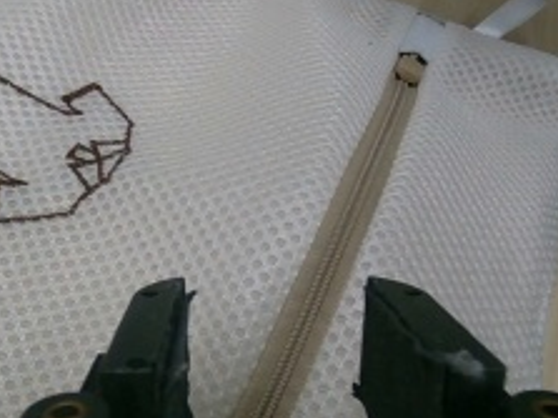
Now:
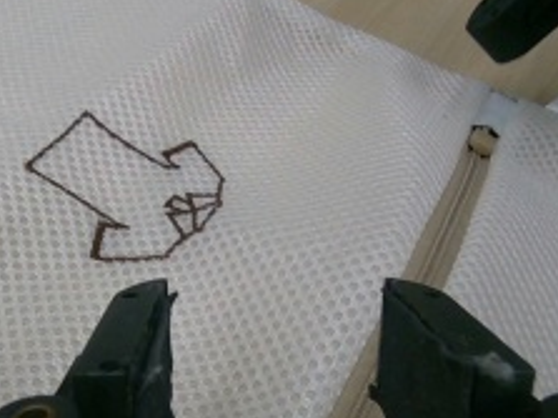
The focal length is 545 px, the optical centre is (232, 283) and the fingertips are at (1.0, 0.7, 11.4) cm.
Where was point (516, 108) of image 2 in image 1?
[444, 32]
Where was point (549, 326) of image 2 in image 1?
[480, 258]
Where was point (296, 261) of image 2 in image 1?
[211, 208]
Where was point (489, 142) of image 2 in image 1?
[417, 69]
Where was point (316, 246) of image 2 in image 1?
[233, 190]
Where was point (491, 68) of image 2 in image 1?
out of view
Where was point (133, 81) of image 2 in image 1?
[23, 17]
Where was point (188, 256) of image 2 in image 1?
[95, 211]
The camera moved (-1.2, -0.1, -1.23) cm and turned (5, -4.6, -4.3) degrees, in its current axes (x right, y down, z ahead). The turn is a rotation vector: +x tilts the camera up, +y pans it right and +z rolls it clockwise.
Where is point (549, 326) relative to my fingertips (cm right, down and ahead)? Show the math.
Match in image 1: (480, 258)
Lens distortion: small, but there's too little parallax to triangulate reliably
Depth by eye ≈ 17.7 cm
Right of the camera = (x - centre x) * depth / focal length = (549 - 232) * 17.7 / 545 = 10.3 cm
Down from the camera = (y - centre y) * depth / focal length = (326 - 283) * 17.7 / 545 = 1.4 cm
From the fingertips = (right, down, depth) - fingertips = (10.3, 1.4, 17.7) - (1.0, 0.7, 11.4) = (9.3, 0.7, 6.3) cm
Is that point where the fingertips would close? no
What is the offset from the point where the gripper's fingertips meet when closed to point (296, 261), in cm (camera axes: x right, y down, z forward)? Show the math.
Match in image 1: (211, 208)
Lens distortion: small
Corrected for the turn = (211, 208) rotated by (-5, 4.6, 4.3) degrees = (259, 256)
Disparity in x = 259 - 296 = -37 px
Pixels from centre = 259 - 232 = 27 px
Depth = (focal length * move right - pixels from centre * move ahead) / disparity = (545 * (-1.2) - 27 * (-1.23)) / (-37) = (-654 - (-33.21)) / (-37) = -620.79 / (-37) = 16.8 cm
Right of the camera = (x - centre x) * depth / focal length = (296 - 232) * 16.8 / 545 = 2.0 cm
Down from the camera = (y - centre y) * depth / focal length = (261 - 283) * 16.8 / 545 = -0.7 cm
From the fingertips = (right, down, depth) - fingertips = (2.0, -0.7, 16.8) - (1.0, 0.7, 11.4) = (1.0, -1.4, 5.4) cm
Is that point where the fingertips would close? no
